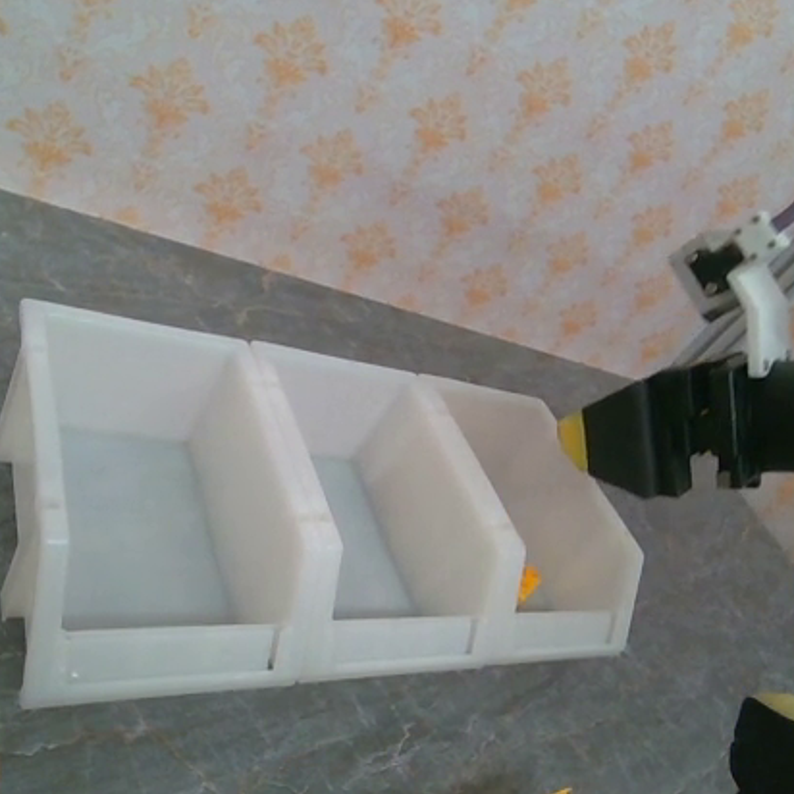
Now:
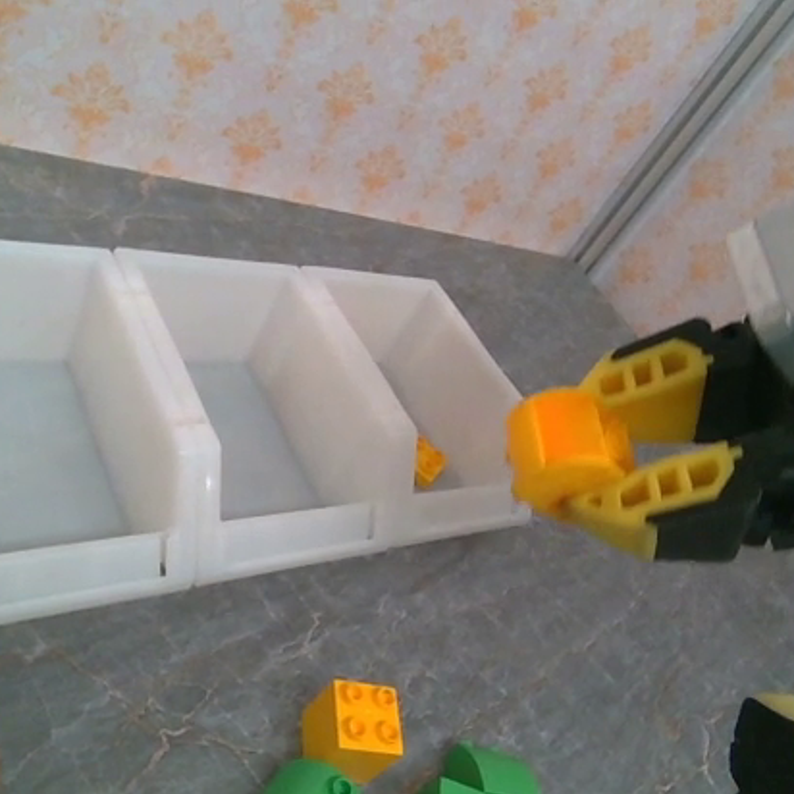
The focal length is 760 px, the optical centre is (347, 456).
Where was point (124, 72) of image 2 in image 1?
[262, 177]
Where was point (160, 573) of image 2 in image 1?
[268, 666]
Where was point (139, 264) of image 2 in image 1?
[272, 358]
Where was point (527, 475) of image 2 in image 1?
moved
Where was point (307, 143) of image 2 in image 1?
[419, 255]
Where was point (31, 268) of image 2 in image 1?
[175, 352]
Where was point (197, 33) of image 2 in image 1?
[334, 148]
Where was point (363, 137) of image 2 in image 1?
[472, 255]
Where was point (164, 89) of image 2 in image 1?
[296, 195]
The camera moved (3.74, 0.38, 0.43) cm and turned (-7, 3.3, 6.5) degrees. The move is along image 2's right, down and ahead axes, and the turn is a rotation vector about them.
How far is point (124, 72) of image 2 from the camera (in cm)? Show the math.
Match in image 1: (262, 177)
Lens distortion: small
Corrected for the turn = (262, 177) rotated by (7, -3.3, -6.5) degrees = (173, 78)
Disparity in x = 173 - 124 = 49 px
Pixels from centre = 173 - 347 = -174 px
Depth = (focal length × move right - pixels from centre × move ahead) / disparity = (760 × 3.74 - (-174) × 0.43) / 49 = (2842.4 - (-74.82)) / 49 = 2917.22 / 49 = 59.5 cm
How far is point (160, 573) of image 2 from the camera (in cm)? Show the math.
Match in image 1: (268, 666)
Lens distortion: small
Corrected for the turn = (268, 666) rotated by (7, -3.3, -6.5) degrees = (245, 580)
Disparity in x = 245 - 160 = 85 px
Pixels from centre = 245 - 347 = -102 px
Depth = (focal length × move right - pixels from centre × move ahead) / disparity = (760 × 3.74 - (-102) × 0.43) / 85 = (2842.4 - (-43.86)) / 85 = 2886.26 / 85 = 34.0 cm
